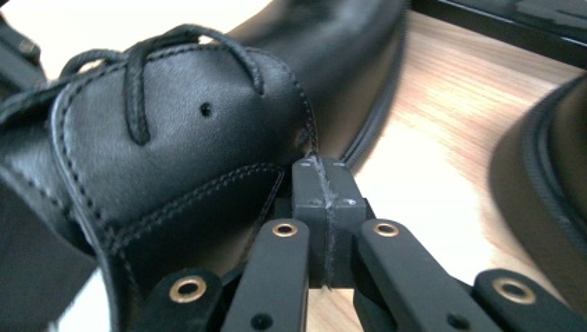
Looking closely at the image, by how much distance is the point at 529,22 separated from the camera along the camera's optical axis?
154 millimetres

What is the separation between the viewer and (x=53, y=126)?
0.073 meters

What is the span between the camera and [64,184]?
74mm

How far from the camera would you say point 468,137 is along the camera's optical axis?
14.8cm

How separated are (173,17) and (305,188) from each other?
0.234 metres

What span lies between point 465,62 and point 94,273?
23.8cm

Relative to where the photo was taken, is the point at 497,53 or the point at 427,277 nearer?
the point at 427,277

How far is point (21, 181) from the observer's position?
0.074m

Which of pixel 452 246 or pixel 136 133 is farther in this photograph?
pixel 452 246

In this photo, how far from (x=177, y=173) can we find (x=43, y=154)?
0.035 meters

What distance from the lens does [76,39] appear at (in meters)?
0.273

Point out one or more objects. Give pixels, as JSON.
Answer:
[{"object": "laces", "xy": [136, 91]}]

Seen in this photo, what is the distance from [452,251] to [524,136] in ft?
0.178

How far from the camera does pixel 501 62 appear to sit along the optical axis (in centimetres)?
16.0

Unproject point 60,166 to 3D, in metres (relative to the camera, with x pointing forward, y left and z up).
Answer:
(0.074, 0.057, 0.000)

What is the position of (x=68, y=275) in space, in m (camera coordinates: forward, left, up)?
(0.168, 0.126, -0.062)

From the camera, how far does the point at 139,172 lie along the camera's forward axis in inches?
3.10

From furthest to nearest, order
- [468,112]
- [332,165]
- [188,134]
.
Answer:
[468,112] → [332,165] → [188,134]
